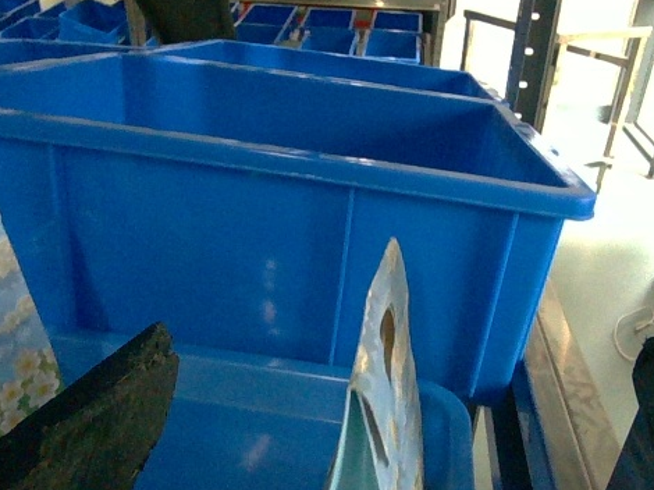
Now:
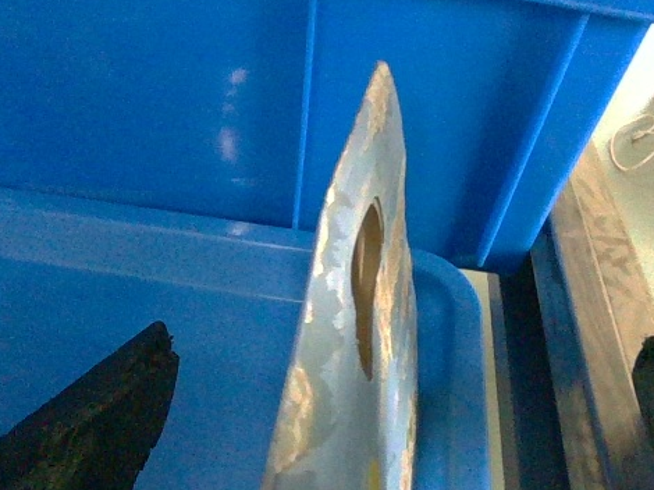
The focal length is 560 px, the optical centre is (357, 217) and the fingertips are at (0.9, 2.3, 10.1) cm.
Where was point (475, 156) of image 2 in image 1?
[459, 309]
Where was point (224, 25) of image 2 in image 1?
[291, 223]
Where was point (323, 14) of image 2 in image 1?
[356, 216]
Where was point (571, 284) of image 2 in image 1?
[539, 407]
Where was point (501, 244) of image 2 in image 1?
[485, 377]
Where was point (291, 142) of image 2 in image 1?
[331, 302]
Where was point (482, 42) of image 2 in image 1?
[457, 232]
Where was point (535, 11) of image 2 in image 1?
[488, 212]
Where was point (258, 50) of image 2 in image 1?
[310, 240]
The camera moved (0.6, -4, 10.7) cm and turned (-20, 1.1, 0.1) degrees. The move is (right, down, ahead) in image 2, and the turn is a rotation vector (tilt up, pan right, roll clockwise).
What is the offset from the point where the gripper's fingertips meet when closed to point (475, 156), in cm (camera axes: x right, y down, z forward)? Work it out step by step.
Same point in image 1: (459, 309)
Lens distortion: small
Without the rotation = (459, 309) rotated by (20, -1.1, -0.1) degrees = (448, 111)
Parallax in y = 111 - 156 = -45 px
Pixels from centre = 111 - 217 = -106 px
Depth = (focal length × move down - pixels from centre × move ahead) / parallax = (560 × (-4) - (-106) × 10.7) / (-45) = (-2240 - (-1134.2)) / (-45) = -1105.8 / (-45) = 24.6 cm
Right of the camera = (x - centre x) × depth / focal length = (475 - 357) × 24.6 / 560 = 5.2 cm
Down from the camera = (y - centre y) × depth / focal length = (156 - 217) × 24.6 / 560 = -2.7 cm
From the fingertips = (right, down, depth) - fingertips = (5.2, -2.7, 24.6) - (0.9, 2.3, 10.1) = (4.3, -5.0, 14.5) cm
Would closing now pinch that exact spot? no
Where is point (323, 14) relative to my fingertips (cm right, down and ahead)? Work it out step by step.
Same point in image 1: (356, 216)
Lens distortion: small
Without the rotation = (356, 216) rotated by (20, -1.1, -0.1) degrees = (345, 12)
Parallax in x = 345 - 323 = 22 px
Pixels from centre = 345 - 357 = -12 px
Depth = (focal length × move right - pixels from centre × move ahead) / parallax = (560 × 0.6 - (-12) × 10.7) / 22 = (336 - (-128.4)) / 22 = 464.4 / 22 = 21.1 cm
Right of the camera = (x - centre x) × depth / focal length = (323 - 357) × 21.1 / 560 = -1.3 cm
Down from the camera = (y - centre y) × depth / focal length = (14 - 217) × 21.1 / 560 = -7.6 cm
From the fingertips = (right, down, depth) - fingertips = (-1.3, -7.6, 21.1) - (0.9, 2.3, 10.1) = (-2.2, -9.9, 11.0) cm
Would closing now pinch that exact spot? no
